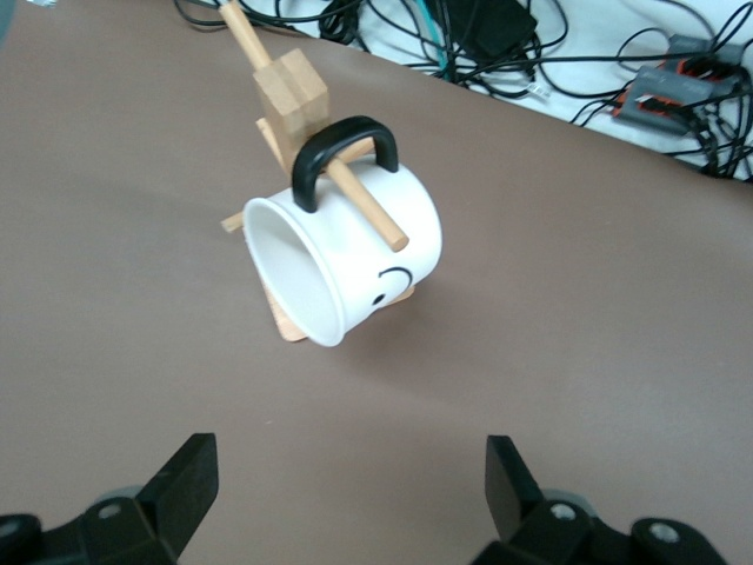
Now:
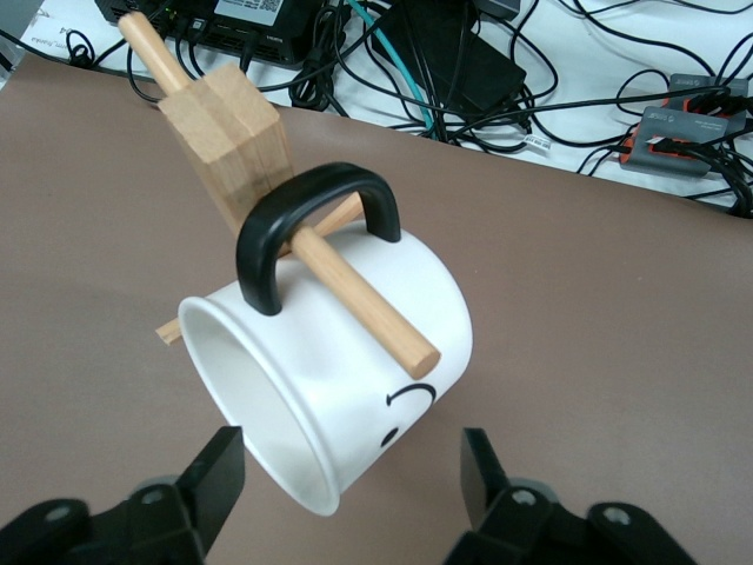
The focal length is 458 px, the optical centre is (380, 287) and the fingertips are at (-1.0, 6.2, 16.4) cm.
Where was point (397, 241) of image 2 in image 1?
[395, 172]
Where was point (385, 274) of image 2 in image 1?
[385, 193]
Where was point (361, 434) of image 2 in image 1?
[361, 291]
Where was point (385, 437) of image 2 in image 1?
[376, 298]
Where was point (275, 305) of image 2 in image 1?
[313, 206]
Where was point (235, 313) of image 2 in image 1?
[288, 209]
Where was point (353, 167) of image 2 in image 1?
[371, 120]
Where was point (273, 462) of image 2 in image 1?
[299, 317]
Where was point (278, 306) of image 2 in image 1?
[315, 207]
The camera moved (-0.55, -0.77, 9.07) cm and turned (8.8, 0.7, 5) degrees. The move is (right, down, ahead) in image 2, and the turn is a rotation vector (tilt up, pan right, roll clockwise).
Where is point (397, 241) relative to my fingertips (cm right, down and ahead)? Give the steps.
Same point in image 1: (395, 172)
Lens distortion: small
Corrected for the turn = (395, 172) rotated by (-8.8, -0.7, -5) degrees = (382, 244)
Parallax in x = 382 - 397 = -15 px
Pixels from centre = 382 - 380 = 2 px
Depth = (focal length × move right - pixels from centre × move ahead) / parallax = (458 × (-0.55) - 2 × 9.07) / (-15) = (-251.9 - 18.14) / (-15) = -270.04 / (-15) = 18.0 cm
Right of the camera = (x - centre x) × depth / focal length = (397 - 380) × 18.0 / 458 = 0.7 cm
Down from the camera = (y - centre y) × depth / focal length = (241 - 287) × 18.0 / 458 = -1.8 cm
From the fingertips = (right, down, depth) - fingertips = (0.7, -1.8, 18.0) - (-1.0, 6.2, 16.4) = (1.7, -8.0, 1.6) cm
Between the fingers? no
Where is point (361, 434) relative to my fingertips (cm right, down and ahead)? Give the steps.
Same point in image 1: (361, 291)
Lens distortion: small
Corrected for the turn = (361, 291) rotated by (-8.8, -0.7, -5) degrees = (359, 364)
Parallax in y = 364 - 434 = -70 px
Pixels from centre = 364 - 287 = 77 px
Depth = (focal length × move down - pixels from centre × move ahead) / parallax = (458 × (-0.77) - 77 × 9.07) / (-70) = (-352.66 - 698.39) / (-70) = -1051.05 / (-70) = 15.0 cm
Right of the camera = (x - centre x) × depth / focal length = (361 - 380) × 15.0 / 458 = -0.6 cm
Down from the camera = (y - centre y) × depth / focal length = (434 - 287) × 15.0 / 458 = 4.8 cm
From the fingertips = (right, down, depth) - fingertips = (-0.6, 4.8, 15.0) - (-1.0, 6.2, 16.4) = (0.4, -1.4, -1.4) cm
Between the fingers? maybe
